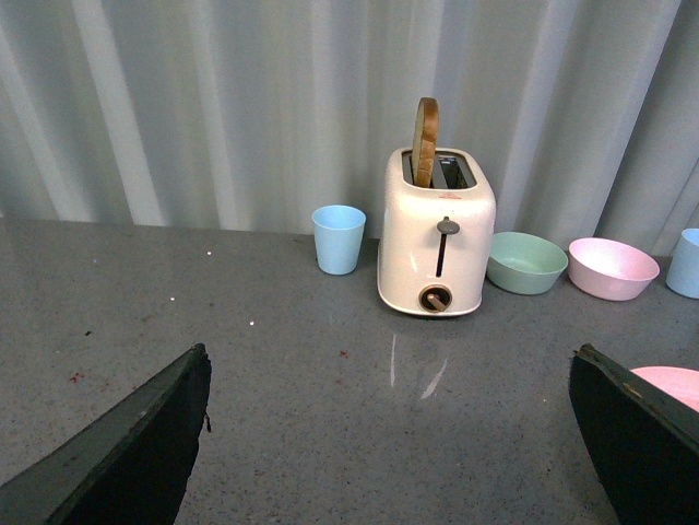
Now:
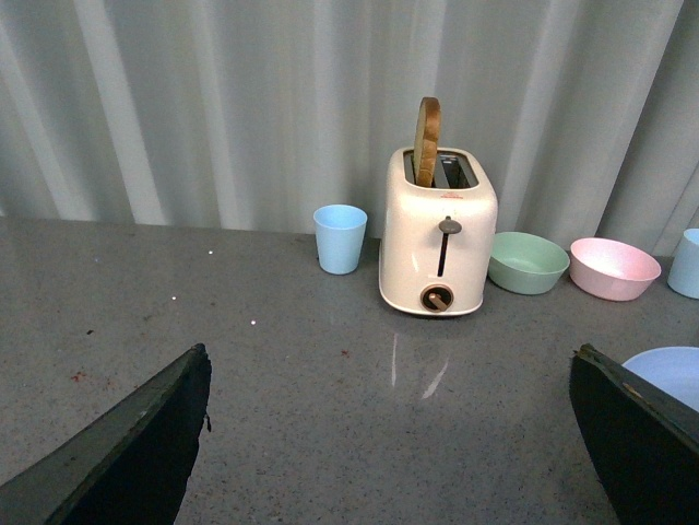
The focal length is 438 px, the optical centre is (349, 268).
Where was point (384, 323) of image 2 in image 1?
[383, 323]
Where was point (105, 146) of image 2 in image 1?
[103, 146]
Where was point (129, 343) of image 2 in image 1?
[127, 345]
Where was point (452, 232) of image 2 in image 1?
[450, 232]
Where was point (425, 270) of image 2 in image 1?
[423, 271]
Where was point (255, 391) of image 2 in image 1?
[253, 391]
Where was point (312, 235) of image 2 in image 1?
[311, 236]
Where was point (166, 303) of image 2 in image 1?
[165, 304]
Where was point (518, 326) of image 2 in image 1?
[516, 326]
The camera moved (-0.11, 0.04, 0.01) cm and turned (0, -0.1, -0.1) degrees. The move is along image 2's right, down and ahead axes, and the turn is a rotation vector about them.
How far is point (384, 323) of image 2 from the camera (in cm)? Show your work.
Same point in image 1: (383, 323)
Lens distortion: small
Without the rotation = (383, 323) rotated by (0, 0.1, 0.1) degrees = (384, 323)
Disparity in x = 384 - 384 = 0 px, too small to triangulate
Depth ≈ 55.1 cm
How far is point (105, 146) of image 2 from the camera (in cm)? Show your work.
Same point in image 1: (103, 146)
Lens distortion: small
Without the rotation = (103, 146) rotated by (0, 0.1, 0.1) degrees = (104, 146)
Disparity in x = 104 - 105 = -1 px, too small to triangulate
Depth ≈ 72.4 cm
